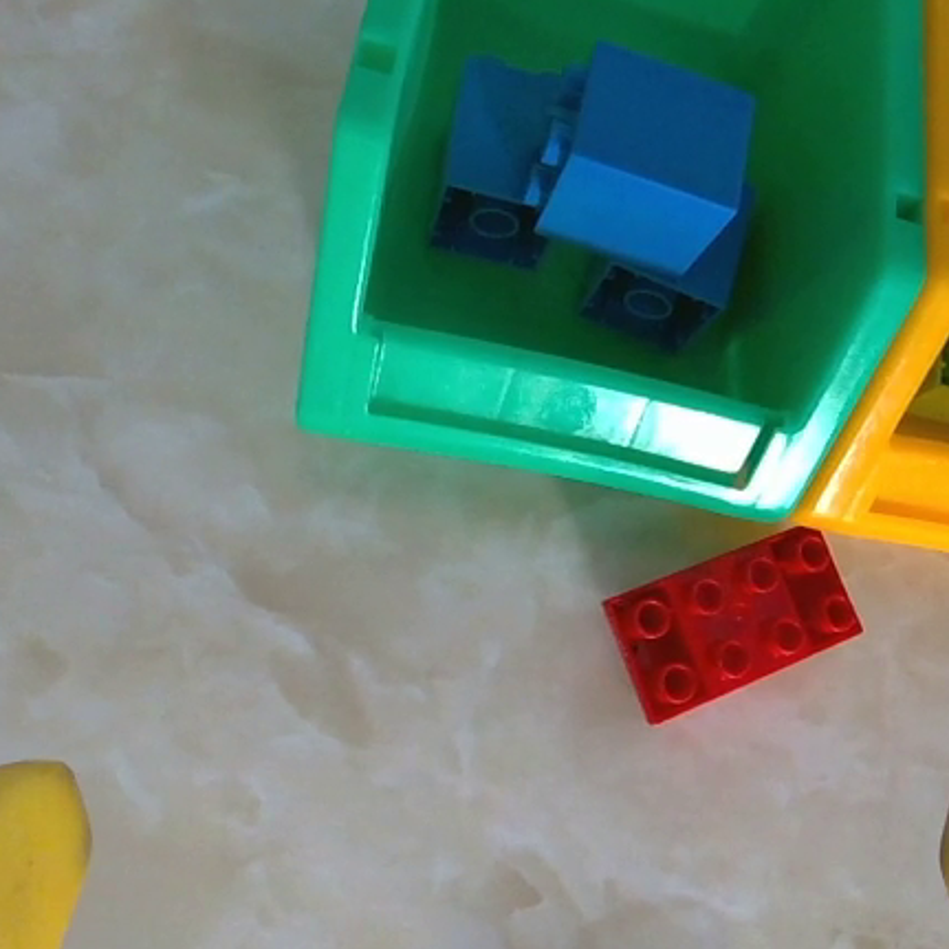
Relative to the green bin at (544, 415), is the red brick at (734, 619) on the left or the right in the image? right
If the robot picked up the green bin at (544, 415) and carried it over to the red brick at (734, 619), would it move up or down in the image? down
